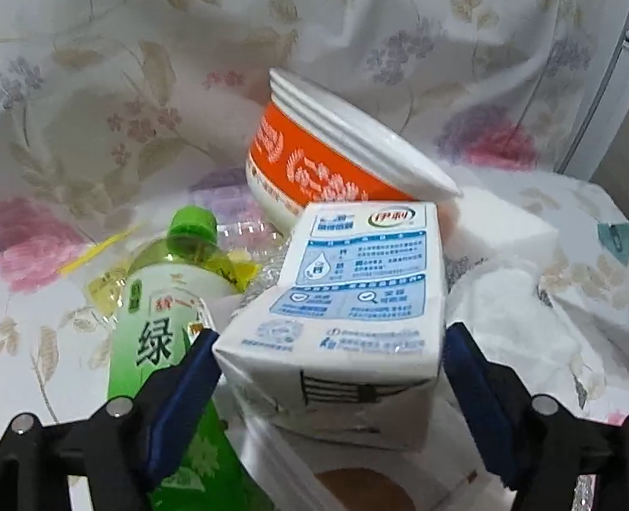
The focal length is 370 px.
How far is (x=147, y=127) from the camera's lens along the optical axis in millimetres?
231

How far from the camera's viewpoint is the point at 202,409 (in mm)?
92

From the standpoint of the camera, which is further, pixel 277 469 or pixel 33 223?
pixel 33 223

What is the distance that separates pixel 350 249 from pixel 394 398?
0.068 m

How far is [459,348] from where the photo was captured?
0.316ft

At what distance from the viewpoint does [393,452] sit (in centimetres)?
10.9

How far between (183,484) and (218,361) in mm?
47

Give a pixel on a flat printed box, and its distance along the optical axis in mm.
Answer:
(363, 495), 97 mm

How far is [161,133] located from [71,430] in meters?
0.223

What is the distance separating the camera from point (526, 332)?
0.481ft

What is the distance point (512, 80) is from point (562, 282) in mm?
199

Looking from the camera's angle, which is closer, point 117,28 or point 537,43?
point 117,28

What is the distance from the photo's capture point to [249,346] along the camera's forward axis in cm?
10.5

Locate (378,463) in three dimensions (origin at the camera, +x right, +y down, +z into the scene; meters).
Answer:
(0.020, 0.069, 0.106)

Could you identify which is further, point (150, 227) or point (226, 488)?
point (150, 227)

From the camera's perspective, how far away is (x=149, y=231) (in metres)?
0.290

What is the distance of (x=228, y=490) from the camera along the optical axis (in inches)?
4.24

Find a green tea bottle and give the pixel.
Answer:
(139, 373)

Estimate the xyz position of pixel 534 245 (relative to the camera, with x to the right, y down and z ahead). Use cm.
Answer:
(14.9, -0.6, 21.7)
